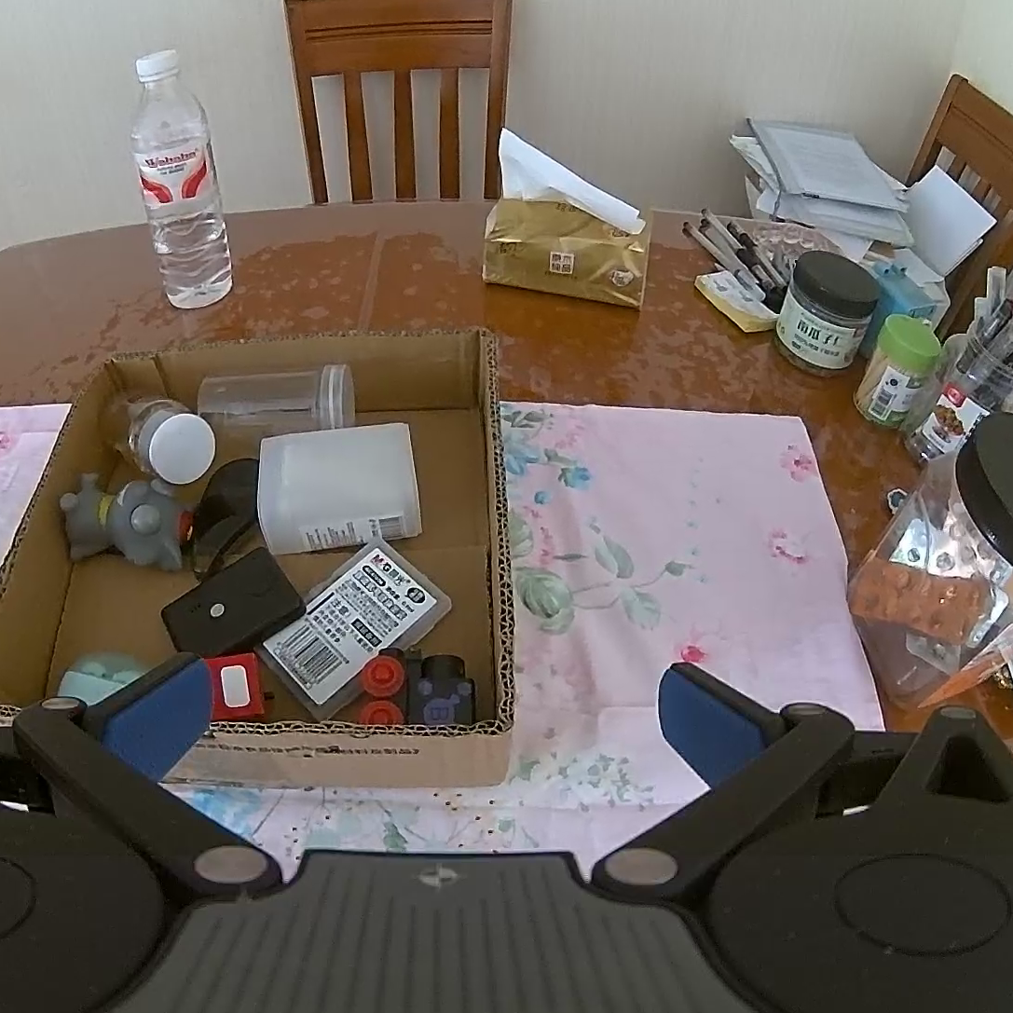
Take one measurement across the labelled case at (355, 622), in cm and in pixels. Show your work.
Physical size ~ 8.6 cm
Endpoints: (285, 683), (417, 570)
Apparent size = sqrt((417 - 285)**2 + (683 - 570)**2) = 174 px
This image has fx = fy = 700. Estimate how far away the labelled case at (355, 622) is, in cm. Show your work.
Distance from the camera = focal length * physical size / apparent size = 700 * 8.6 / 174 = 34.6 cm
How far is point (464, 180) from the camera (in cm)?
122.0
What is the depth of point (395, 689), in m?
0.30
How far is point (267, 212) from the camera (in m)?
0.66
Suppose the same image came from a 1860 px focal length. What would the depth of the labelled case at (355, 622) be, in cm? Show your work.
Distance from the camera = focal length * physical size / apparent size = 1860 * 8.6 / 174 = 91.9 cm
